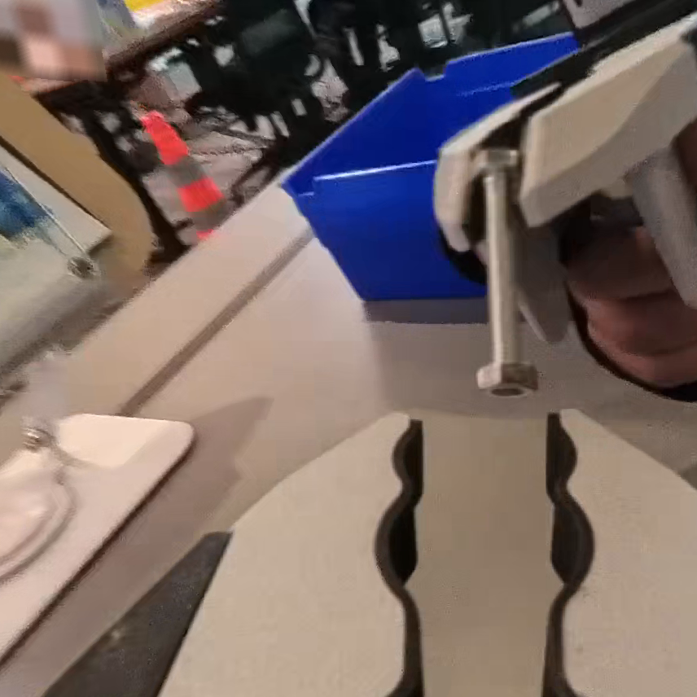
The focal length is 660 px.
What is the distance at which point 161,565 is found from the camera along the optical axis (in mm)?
382

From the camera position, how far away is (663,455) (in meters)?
0.286

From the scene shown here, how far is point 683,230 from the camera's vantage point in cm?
14.5

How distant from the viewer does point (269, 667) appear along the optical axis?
7.2 cm

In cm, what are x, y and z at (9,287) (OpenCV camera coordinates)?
(-16.5, -2.2, 39.7)

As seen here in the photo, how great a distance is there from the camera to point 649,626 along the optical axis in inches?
2.66

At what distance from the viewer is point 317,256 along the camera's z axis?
659mm

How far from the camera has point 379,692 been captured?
6.6 cm

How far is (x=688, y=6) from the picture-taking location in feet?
0.609

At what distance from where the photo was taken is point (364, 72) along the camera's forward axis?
3.860 meters
